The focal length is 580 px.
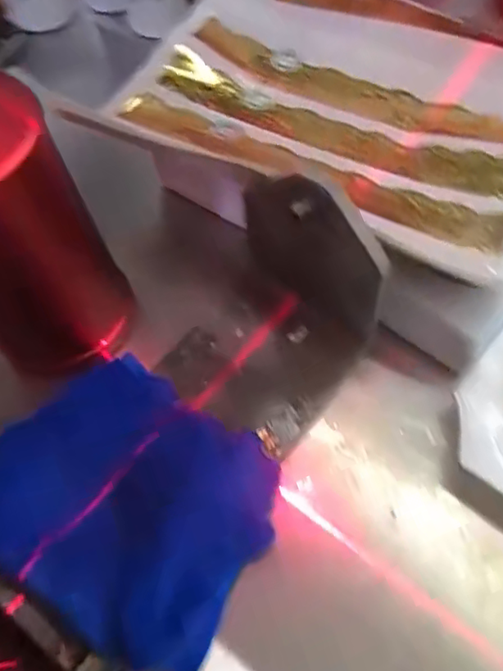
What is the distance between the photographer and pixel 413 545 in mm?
327

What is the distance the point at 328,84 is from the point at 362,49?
5.2cm

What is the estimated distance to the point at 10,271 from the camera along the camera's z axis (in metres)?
0.384

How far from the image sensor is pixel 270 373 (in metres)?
0.371

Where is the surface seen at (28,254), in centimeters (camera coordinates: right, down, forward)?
(-13.3, -5.0, 37.4)

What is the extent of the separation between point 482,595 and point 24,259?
335 mm

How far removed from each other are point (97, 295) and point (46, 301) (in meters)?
0.033

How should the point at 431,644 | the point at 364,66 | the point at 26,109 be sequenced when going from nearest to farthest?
the point at 26,109
the point at 431,644
the point at 364,66

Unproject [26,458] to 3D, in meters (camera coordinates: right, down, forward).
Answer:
(-0.119, 0.066, 0.334)

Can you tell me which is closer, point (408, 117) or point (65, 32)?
point (408, 117)

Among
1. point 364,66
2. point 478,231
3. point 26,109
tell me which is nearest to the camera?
point 26,109

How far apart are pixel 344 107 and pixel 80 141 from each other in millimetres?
190

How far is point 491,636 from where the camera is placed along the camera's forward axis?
304mm

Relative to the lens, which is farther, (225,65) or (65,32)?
(65,32)

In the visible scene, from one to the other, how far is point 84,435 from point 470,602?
234mm

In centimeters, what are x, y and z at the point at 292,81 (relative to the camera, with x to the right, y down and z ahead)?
(3.3, -19.5, 44.3)

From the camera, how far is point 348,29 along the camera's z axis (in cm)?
45.9

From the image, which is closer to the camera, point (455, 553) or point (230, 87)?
point (455, 553)

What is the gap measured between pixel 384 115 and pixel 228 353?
0.700 ft

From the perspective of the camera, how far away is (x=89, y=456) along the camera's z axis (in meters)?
0.332

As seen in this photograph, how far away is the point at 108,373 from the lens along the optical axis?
1.156 feet

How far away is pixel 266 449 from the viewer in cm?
34.8

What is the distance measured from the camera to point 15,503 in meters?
0.325
